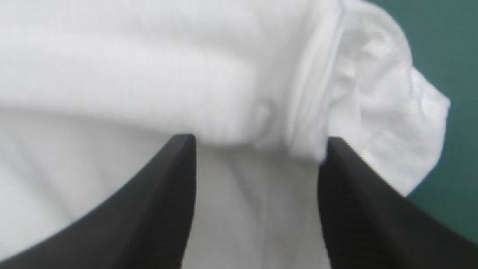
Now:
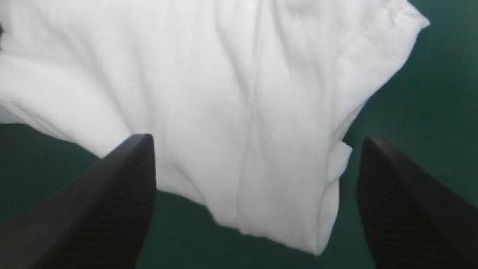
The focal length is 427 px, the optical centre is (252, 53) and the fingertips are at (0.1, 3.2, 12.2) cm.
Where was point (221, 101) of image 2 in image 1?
[224, 219]
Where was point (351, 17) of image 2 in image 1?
[378, 107]
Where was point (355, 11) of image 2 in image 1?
[383, 104]
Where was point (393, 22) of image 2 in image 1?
[423, 113]
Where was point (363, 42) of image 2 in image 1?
[392, 137]
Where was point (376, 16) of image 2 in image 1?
[406, 110]
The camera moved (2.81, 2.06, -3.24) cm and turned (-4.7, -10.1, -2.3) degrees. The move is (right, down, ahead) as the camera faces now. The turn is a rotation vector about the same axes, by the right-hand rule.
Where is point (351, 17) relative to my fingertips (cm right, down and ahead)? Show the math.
In image 1: (378, 107)
Lens distortion: small
Without the rotation = (378, 107) rotated by (4.7, 10.1, 2.3) degrees = (462, 81)
Parallax in x = 462 - 351 = 111 px
Pixels from centre = 462 - 252 = 210 px
Depth = (focal length * move right - pixels from centre * move ahead) / parallax = (427 * 2.81 - 210 * (-3.24)) / 111 = (1199.87 - (-680.4)) / 111 = 1880.27 / 111 = 16.9 cm
Right of the camera = (x - centre x) * depth / focal length = (351 - 252) * 16.9 / 427 = 3.9 cm
Down from the camera = (y - centre y) * depth / focal length = (17 - 53) * 16.9 / 427 = -1.4 cm
Offset = (right, down, depth) - fingertips = (3.9, -1.4, 16.9) - (0.1, 3.2, 12.2) = (3.8, -4.6, 4.7) cm
Between the fingers? no
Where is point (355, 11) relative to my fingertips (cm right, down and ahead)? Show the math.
In image 1: (383, 104)
Lens distortion: small
Without the rotation = (383, 104) rotated by (4.7, 10.1, 2.3) degrees = (468, 78)
Parallax in x = 468 - 355 = 113 px
Pixels from centre = 468 - 252 = 216 px
Depth = (focal length * move right - pixels from centre * move ahead) / parallax = (427 * 2.81 - 216 * (-3.24)) / 113 = (1199.87 - (-699.84)) / 113 = 1899.71 / 113 = 16.8 cm
Right of the camera = (x - centre x) * depth / focal length = (355 - 252) * 16.8 / 427 = 4.1 cm
Down from the camera = (y - centre y) * depth / focal length = (11 - 53) * 16.8 / 427 = -1.7 cm
Offset = (right, down, depth) - fingertips = (4.1, -1.7, 16.8) - (0.1, 3.2, 12.2) = (4.0, -4.9, 4.6) cm
Between the fingers? no
